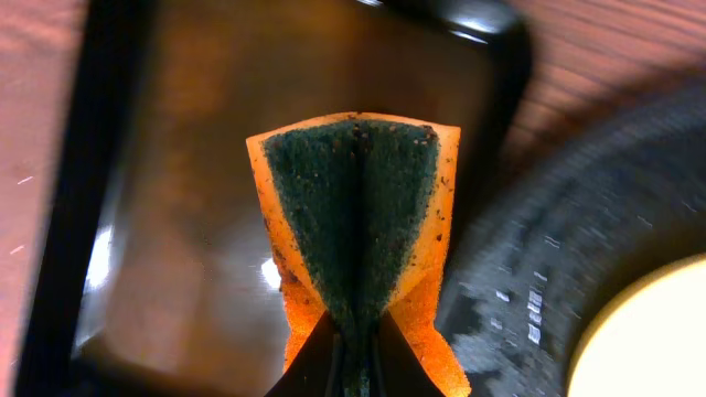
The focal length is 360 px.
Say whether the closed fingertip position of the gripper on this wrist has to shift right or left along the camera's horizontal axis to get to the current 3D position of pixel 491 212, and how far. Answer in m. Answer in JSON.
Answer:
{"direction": "right", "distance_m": 0.074}

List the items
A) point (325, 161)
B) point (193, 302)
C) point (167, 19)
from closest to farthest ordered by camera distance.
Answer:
point (325, 161) < point (167, 19) < point (193, 302)

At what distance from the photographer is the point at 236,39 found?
17.9cm

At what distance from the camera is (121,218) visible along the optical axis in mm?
198

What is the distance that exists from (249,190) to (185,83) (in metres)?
0.06

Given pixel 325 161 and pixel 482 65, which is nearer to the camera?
pixel 325 161

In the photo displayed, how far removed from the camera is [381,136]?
0.301 feet

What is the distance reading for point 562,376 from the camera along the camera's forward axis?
21.5cm

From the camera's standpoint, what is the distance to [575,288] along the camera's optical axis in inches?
8.01

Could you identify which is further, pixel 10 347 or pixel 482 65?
pixel 10 347

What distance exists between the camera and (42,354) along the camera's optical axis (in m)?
0.19

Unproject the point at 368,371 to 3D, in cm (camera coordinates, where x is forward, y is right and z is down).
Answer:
(7.7, 0.3, 3.7)

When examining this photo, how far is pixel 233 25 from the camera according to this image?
7.01 inches

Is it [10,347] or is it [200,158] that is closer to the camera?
[200,158]

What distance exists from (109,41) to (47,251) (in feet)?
0.33

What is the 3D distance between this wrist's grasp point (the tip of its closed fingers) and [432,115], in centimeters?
12.6

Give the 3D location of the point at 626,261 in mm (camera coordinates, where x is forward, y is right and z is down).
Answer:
(200, 152, 35)

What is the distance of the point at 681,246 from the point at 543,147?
0.320 feet

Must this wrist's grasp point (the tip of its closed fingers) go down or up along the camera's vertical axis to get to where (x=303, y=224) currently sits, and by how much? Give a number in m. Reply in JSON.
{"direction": "up", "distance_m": 0.028}

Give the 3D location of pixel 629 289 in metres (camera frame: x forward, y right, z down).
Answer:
(0.203, 0.156, 0.052)

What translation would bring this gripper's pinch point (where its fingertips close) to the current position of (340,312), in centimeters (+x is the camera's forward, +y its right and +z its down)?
(-1.5, -0.3, -0.8)

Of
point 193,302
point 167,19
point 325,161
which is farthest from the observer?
point 193,302

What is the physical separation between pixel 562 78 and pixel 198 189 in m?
0.20

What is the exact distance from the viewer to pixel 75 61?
18.6 cm

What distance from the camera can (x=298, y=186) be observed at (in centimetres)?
8.7

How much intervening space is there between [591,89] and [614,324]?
13.3cm

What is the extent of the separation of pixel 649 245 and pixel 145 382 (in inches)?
12.11
